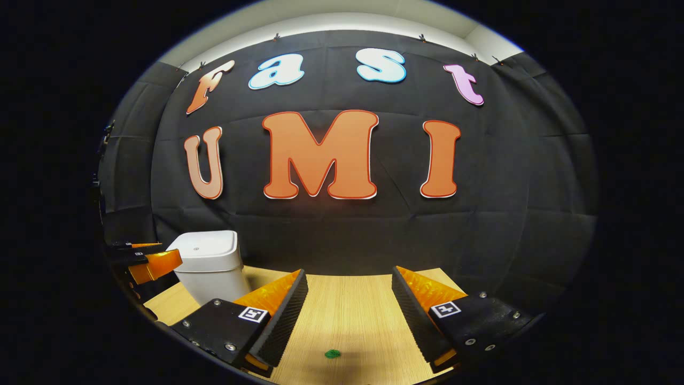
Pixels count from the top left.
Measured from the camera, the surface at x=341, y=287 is 53.6 centimetres away.
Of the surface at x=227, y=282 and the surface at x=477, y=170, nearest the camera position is the surface at x=227, y=282.
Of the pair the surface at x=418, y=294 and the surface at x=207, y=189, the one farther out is the surface at x=207, y=189.
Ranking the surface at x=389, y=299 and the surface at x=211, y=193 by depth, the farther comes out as the surface at x=211, y=193.
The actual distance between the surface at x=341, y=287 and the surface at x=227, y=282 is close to 38.5 centimetres.
